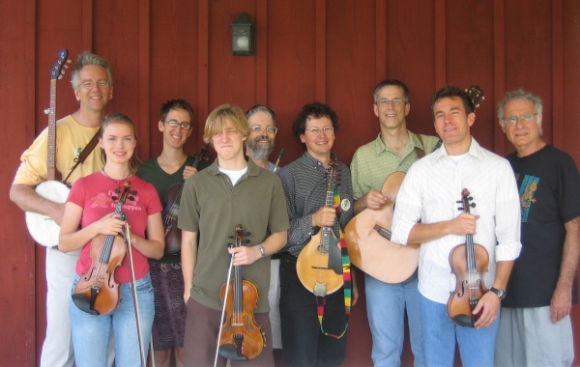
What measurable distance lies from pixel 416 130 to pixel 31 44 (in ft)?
9.55

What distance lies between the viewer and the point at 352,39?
435cm

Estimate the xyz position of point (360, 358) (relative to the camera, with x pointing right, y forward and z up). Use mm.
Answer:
(525, 4270, -1315)

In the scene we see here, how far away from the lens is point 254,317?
3.02 meters

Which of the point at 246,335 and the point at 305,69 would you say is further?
the point at 305,69

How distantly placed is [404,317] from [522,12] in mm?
2502

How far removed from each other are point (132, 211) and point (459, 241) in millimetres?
1774

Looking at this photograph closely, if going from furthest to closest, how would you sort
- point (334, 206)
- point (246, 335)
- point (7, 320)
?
point (7, 320), point (334, 206), point (246, 335)

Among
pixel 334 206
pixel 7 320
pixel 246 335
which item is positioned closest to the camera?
pixel 246 335

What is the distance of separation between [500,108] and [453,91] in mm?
589

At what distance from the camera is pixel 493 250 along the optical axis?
3.05 metres

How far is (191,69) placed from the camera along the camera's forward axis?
428 cm

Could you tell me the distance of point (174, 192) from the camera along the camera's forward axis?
3492mm

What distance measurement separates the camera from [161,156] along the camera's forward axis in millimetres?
3877

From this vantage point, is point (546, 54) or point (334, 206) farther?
point (546, 54)

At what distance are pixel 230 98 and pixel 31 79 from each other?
1429 mm

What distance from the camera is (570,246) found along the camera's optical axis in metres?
3.28

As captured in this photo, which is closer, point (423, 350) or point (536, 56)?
point (423, 350)

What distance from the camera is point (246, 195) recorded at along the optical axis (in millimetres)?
3111

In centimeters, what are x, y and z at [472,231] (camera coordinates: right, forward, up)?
(93, 290, -24)

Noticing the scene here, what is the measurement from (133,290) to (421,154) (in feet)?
6.85

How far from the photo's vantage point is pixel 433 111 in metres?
3.30

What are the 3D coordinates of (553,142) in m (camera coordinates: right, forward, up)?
(1.99, 4.31, 0.31)
